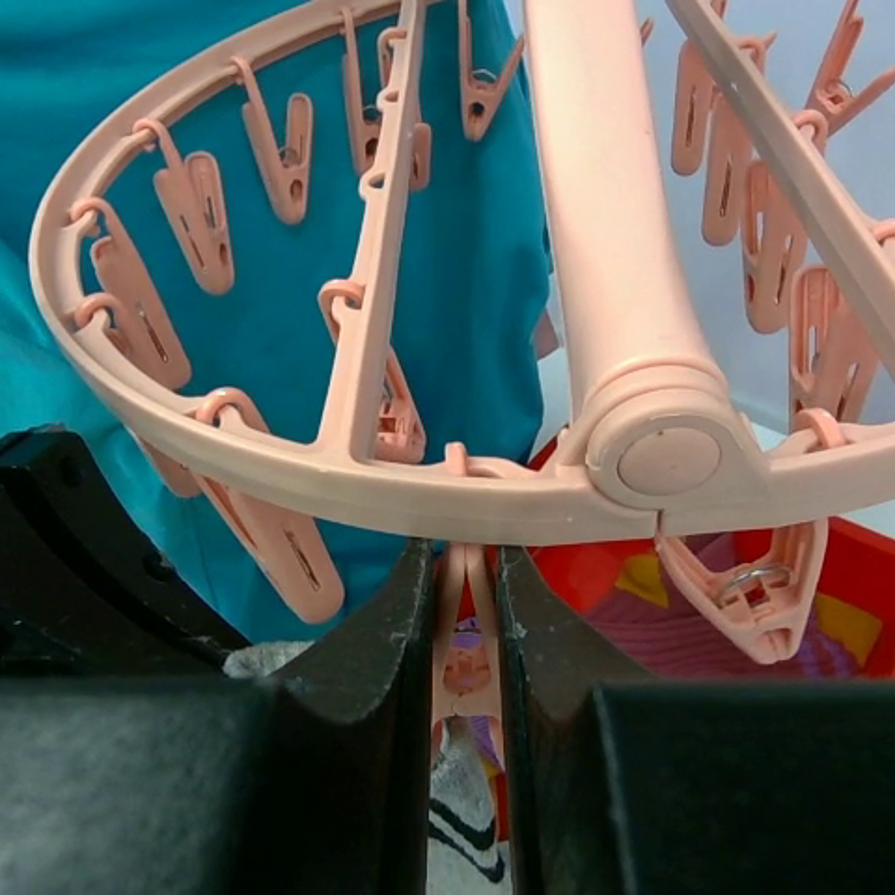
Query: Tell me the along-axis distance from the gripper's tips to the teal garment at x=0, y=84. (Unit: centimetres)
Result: 19.9 centimetres
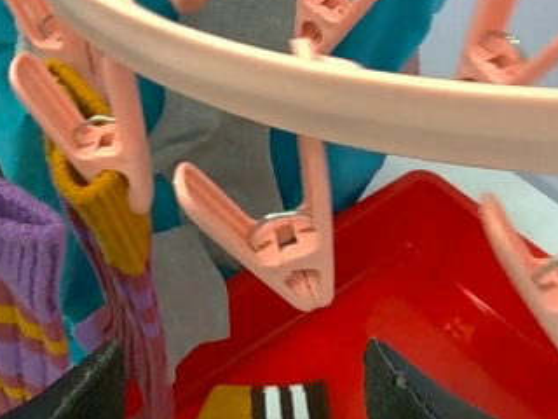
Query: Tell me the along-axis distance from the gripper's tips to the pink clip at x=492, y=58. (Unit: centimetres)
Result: 9.9 centimetres
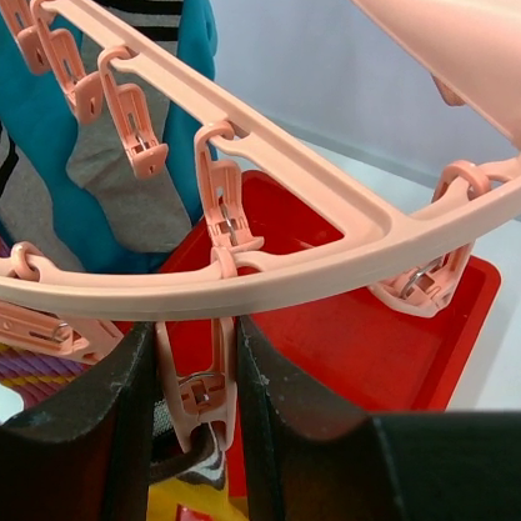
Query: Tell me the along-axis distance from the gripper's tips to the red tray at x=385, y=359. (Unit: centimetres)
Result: 16.3 centimetres
